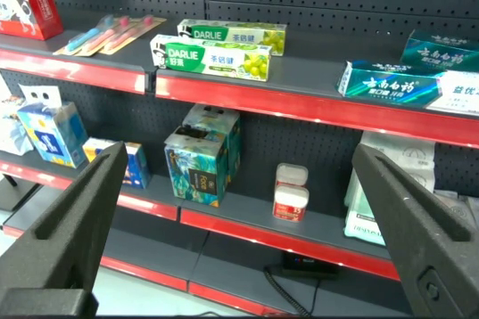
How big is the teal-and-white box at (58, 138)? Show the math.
Physical size: about 18.5 cm
Endpoints: (44, 104), (70, 166)
Size in pixels = sqrt((70 - 44)^2 + (166 - 104)^2) = 67 px
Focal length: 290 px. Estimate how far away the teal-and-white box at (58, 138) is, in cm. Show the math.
Depth = focal length * physical size / size in pixels = 290 * 18.5 / 67 = 80.1 cm
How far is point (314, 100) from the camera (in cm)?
46.7
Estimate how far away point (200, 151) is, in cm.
67.1
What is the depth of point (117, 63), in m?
0.545
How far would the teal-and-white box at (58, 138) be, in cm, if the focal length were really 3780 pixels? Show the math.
Depth = focal length * physical size / size in pixels = 3780 * 18.5 / 67 = 1043.7 cm
